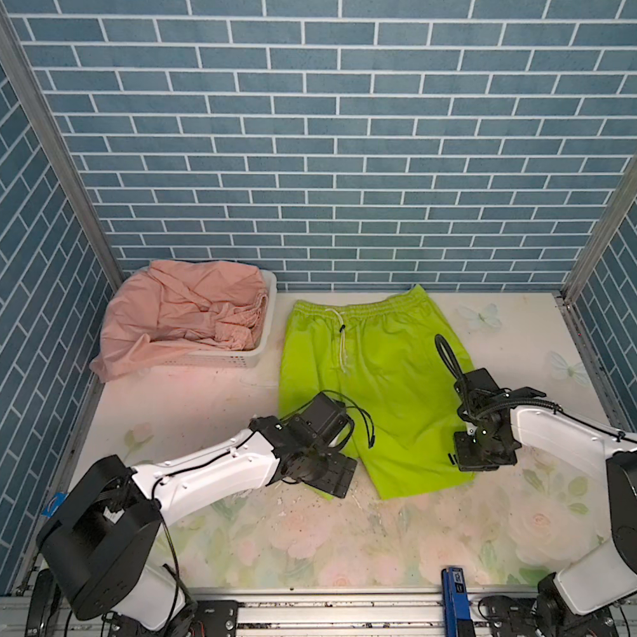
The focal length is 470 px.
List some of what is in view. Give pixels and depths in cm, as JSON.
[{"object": "black stapler", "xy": [44, 605], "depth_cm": 73.7}]
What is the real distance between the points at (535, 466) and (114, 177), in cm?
107.9
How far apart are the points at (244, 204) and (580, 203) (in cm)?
77.3
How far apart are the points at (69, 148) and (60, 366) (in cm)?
45.8
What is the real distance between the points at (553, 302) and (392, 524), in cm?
75.1
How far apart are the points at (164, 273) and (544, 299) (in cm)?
98.5
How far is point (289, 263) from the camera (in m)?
1.222
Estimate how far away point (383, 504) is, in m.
0.888
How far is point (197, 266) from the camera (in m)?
1.162
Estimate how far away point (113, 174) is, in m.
1.025
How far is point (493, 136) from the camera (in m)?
0.952
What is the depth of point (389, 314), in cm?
117.8
